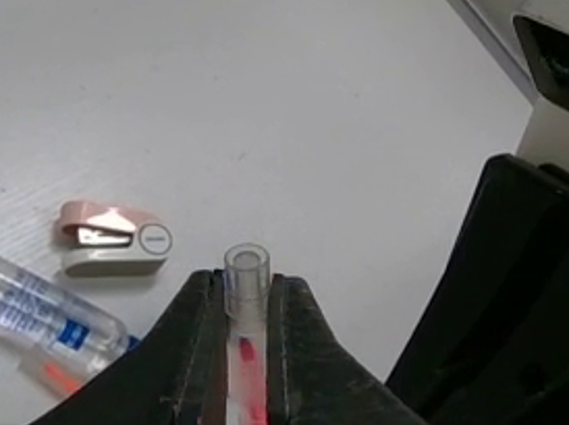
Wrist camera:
What depth does the camera see the spot at [399, 81] at? Roughly is fine.
69 cm
What depth does the camera see the spot at [466, 30] at? Roughly is fine.
76 cm
What depth does the camera see the spot at [279, 131] at? Roughly is fine.
60 cm
What depth does the camera see the spot at [345, 183] at? Roughly is fine.
61 cm
